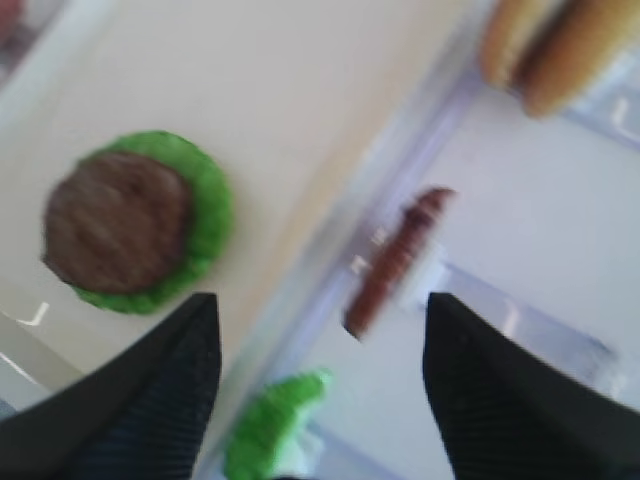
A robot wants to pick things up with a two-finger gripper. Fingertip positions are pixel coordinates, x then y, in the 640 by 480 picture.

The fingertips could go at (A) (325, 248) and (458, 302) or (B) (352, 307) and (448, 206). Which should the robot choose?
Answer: A

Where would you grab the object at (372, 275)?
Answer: [[363, 238], [434, 283]]

